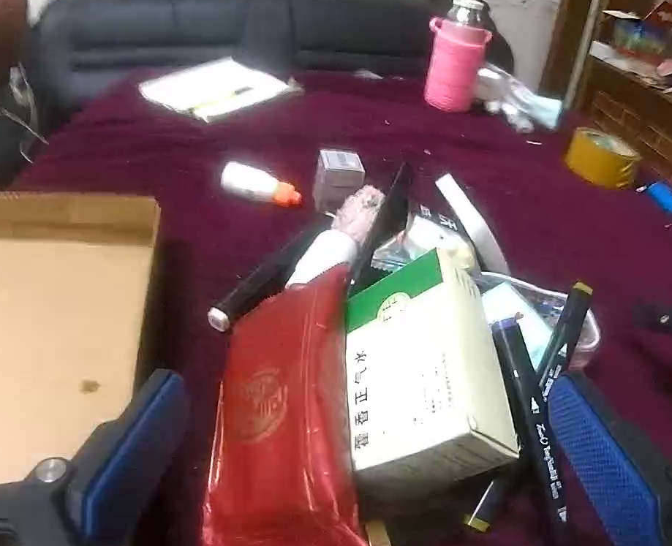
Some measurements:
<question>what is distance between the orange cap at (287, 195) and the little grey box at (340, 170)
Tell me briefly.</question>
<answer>I get 2.1in.</answer>
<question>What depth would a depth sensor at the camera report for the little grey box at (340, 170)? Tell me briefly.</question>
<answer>14.6in, roughly.</answer>
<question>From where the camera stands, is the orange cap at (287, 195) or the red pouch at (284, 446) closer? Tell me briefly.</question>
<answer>The closer one is the red pouch.</answer>
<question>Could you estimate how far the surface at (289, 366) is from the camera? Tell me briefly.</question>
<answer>7.7in from the camera.</answer>
